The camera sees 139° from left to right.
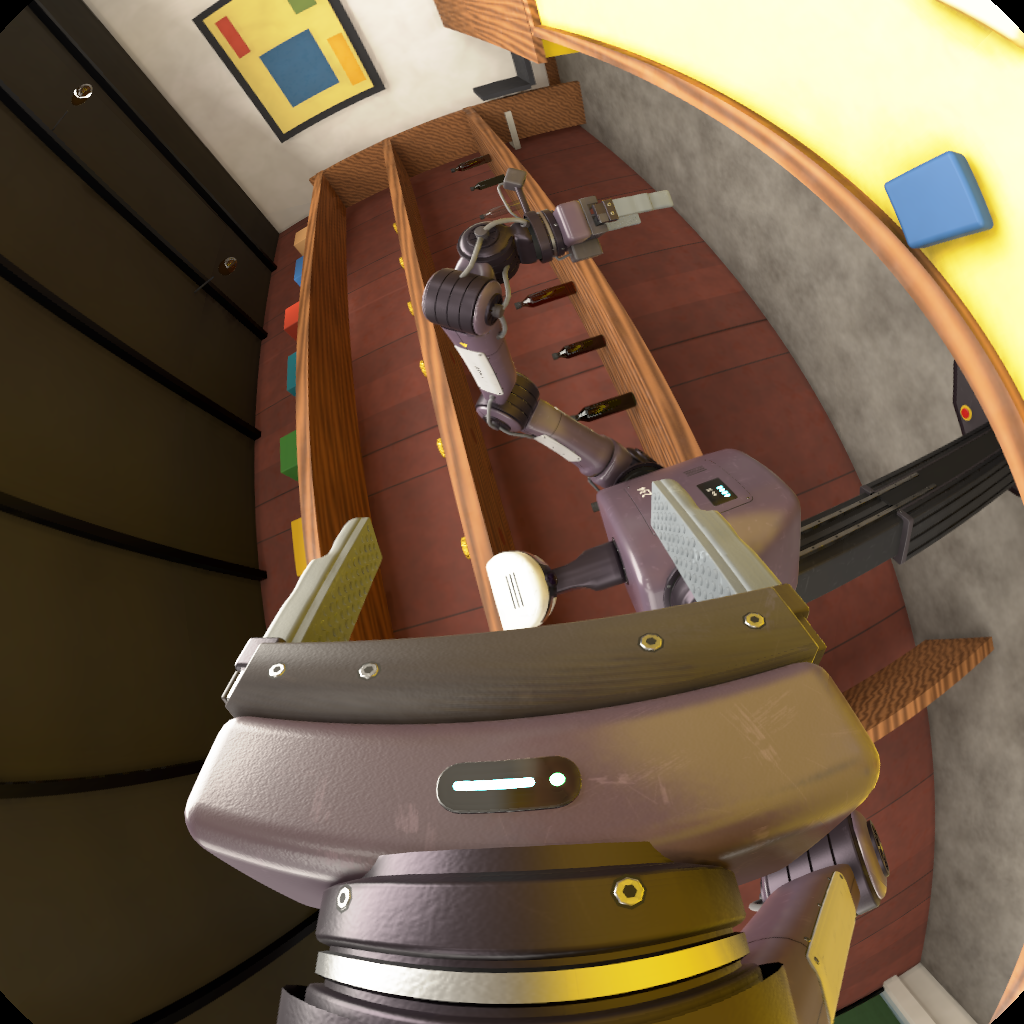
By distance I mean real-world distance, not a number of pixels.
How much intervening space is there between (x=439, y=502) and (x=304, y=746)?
7.138 ft

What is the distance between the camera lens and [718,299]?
2158mm

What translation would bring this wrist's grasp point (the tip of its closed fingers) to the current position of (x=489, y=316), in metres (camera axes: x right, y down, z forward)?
(-0.025, -0.223, 0.275)

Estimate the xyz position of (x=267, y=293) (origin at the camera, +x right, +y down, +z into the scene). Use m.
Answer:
(-2.372, -2.120, 3.243)

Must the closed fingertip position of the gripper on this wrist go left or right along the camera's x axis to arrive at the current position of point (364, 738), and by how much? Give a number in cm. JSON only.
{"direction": "left", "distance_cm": 2.3}

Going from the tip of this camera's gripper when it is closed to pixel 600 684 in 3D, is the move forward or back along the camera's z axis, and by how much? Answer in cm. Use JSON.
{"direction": "back", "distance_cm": 10.2}

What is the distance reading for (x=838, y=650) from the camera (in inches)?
60.39

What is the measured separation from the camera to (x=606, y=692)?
0.06 meters

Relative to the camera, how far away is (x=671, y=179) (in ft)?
7.31

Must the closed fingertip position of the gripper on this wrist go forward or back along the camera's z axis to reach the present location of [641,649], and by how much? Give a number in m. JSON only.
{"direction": "back", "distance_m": 0.097}

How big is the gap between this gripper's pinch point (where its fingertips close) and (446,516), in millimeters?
2034

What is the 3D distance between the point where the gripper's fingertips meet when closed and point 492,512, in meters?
1.52

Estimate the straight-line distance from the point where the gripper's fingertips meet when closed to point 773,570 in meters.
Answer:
0.50

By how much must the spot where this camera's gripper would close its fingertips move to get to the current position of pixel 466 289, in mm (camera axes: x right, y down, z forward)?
(-49, -245, 249)

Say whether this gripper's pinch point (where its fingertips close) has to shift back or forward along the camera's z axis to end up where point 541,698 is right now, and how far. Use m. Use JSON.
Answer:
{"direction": "back", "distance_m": 0.103}

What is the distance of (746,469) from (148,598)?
7.676 feet

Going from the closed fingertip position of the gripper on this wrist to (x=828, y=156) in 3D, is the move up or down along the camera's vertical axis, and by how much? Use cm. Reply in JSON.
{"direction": "up", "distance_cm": 51.9}

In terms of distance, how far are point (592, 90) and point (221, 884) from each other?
19.544ft

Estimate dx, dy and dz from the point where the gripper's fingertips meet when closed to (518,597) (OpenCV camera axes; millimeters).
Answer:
(9, 121, 444)

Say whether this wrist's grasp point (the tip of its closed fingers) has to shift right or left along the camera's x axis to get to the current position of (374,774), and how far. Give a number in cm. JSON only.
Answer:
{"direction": "left", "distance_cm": 2.0}
